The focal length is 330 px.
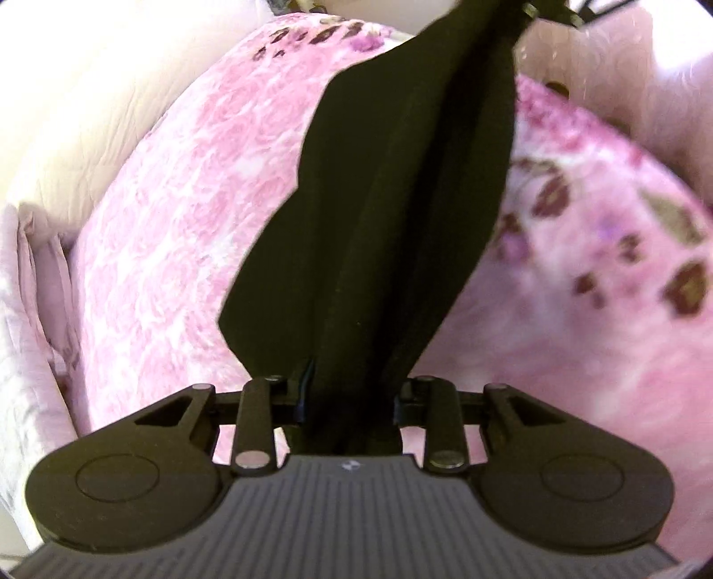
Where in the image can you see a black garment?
[392, 232]

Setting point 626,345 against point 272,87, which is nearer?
point 626,345

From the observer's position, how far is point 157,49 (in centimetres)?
52.9

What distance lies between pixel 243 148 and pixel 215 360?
0.30 meters

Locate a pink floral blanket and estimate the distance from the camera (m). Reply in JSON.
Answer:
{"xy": [187, 214], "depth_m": 0.446}

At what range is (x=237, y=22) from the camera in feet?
1.91

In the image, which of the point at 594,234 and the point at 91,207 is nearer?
the point at 594,234

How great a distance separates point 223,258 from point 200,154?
24.6 centimetres

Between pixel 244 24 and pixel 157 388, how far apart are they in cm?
83.5

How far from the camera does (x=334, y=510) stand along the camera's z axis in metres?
0.05

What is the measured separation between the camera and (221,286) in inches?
14.49

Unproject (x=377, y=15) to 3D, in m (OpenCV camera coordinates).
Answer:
(0.052, -0.633, 0.554)

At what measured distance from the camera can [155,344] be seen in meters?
0.40

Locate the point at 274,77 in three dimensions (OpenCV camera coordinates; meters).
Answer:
(-0.140, -0.376, 0.476)

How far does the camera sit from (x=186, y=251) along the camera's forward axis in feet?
1.38

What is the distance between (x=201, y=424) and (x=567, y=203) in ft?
0.91

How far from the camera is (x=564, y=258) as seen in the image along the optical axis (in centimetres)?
21.2

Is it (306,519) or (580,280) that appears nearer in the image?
(306,519)

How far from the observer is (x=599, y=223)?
0.20 meters
